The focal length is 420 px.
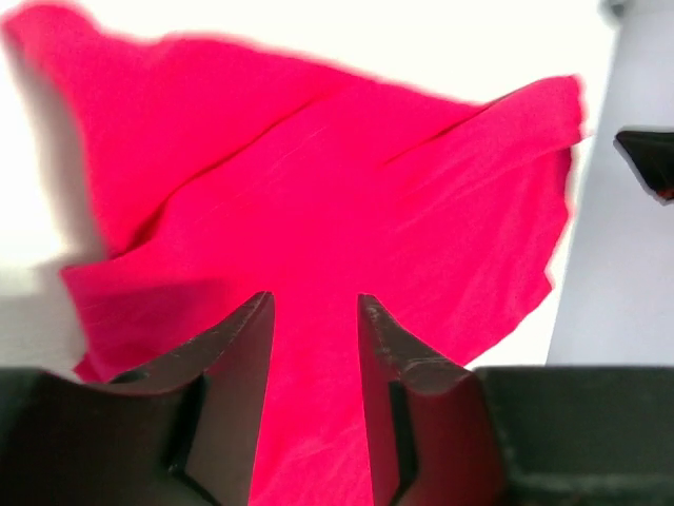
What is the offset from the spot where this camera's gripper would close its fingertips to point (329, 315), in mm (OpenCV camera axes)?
(5, 24, 137)

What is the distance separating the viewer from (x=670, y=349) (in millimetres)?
710

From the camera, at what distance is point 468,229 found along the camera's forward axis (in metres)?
0.413

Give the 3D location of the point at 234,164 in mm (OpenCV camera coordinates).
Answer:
(-45, -44, 196)

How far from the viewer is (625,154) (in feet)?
1.653

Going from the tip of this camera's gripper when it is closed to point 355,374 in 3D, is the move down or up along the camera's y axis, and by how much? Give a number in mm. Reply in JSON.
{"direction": "down", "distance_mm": 77}

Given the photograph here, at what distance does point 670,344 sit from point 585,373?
2.935 ft

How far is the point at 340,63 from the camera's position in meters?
0.258

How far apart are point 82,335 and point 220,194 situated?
88 mm

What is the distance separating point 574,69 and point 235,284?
1.958 feet

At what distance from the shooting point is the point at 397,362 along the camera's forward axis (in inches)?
3.39

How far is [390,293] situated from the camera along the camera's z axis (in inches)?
13.41

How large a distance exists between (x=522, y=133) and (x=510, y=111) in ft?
0.115

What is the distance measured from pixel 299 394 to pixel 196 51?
0.218 meters

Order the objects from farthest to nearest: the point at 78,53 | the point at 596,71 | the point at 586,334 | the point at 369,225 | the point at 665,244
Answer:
the point at 586,334 > the point at 665,244 > the point at 596,71 > the point at 369,225 > the point at 78,53

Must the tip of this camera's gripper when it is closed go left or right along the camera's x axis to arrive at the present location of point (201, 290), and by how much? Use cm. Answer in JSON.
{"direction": "left", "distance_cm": 5.7}

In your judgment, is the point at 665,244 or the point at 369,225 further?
the point at 665,244

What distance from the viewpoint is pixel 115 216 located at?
6.69 inches

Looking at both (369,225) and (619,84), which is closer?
(369,225)

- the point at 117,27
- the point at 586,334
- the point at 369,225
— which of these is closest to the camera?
the point at 117,27

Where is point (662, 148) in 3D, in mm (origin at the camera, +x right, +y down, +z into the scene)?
(388, -127, 475)

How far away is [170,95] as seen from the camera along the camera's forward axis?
0.548ft

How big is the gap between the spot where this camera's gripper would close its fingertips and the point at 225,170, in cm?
8.5

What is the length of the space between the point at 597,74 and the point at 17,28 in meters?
0.777

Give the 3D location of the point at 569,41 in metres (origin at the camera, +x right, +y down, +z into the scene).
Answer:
(0.316, -0.283, 0.538)

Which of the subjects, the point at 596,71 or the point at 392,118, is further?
the point at 596,71

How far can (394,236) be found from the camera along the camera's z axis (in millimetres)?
320
